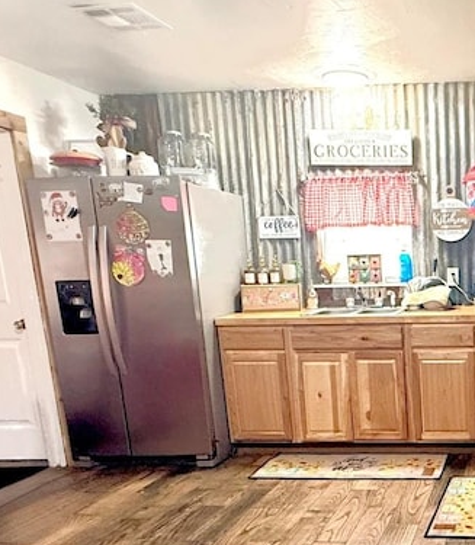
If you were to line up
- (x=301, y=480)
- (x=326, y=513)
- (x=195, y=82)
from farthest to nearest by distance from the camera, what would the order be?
(x=195, y=82), (x=301, y=480), (x=326, y=513)

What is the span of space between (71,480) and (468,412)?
100 inches

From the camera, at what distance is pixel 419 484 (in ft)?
11.7

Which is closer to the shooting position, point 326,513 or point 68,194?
point 326,513

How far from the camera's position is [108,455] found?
4277mm

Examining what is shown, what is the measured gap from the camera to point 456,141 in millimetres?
4764

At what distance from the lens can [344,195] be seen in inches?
194

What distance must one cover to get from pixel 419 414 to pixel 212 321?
4.82 ft

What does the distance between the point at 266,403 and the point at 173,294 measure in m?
0.97

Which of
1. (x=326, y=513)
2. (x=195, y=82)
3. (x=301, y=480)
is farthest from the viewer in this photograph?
(x=195, y=82)

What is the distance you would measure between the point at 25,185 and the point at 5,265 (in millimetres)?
530

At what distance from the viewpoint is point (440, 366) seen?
4.09 meters

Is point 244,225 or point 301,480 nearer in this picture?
point 301,480

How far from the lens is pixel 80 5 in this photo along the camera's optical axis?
3.22 metres

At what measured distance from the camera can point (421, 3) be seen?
329 cm

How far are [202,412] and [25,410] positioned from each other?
1.23 meters

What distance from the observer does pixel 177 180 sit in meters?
4.13

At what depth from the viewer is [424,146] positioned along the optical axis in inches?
189

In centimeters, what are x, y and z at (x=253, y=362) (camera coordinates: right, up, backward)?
(11, -61, -437)

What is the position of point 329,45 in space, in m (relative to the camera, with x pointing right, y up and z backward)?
(0.51, 1.23, -3.89)

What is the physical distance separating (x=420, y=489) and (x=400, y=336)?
3.34 feet

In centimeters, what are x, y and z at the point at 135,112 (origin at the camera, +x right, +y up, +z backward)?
(-75, 115, -513)

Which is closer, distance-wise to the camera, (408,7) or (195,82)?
(408,7)
